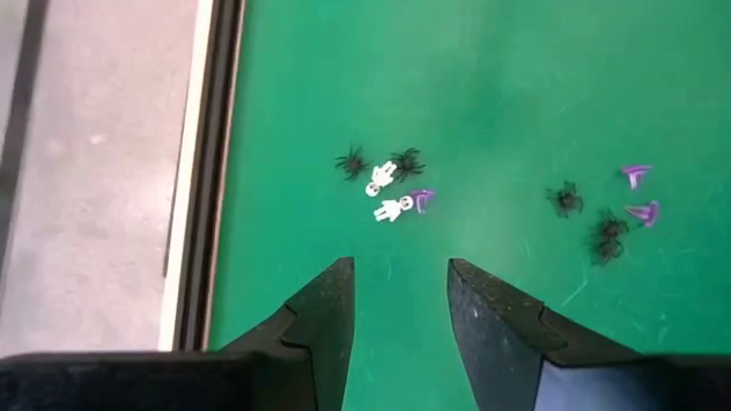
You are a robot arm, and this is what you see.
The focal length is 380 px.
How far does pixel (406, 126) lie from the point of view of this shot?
I'd estimate 351mm.

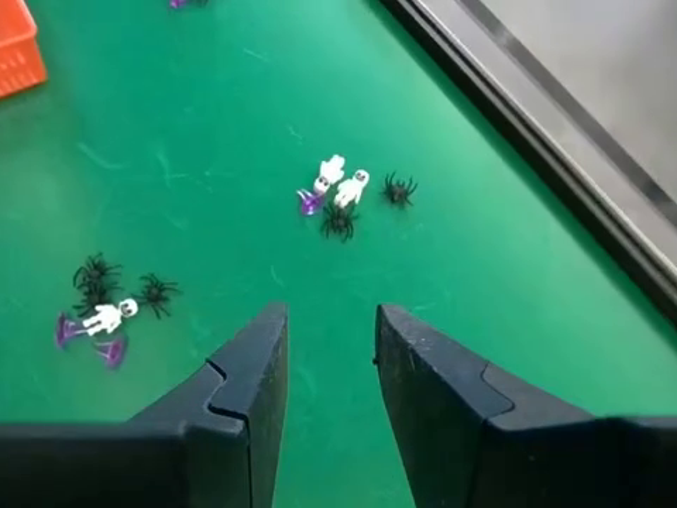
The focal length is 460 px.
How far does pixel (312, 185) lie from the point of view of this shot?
I'd estimate 370mm.

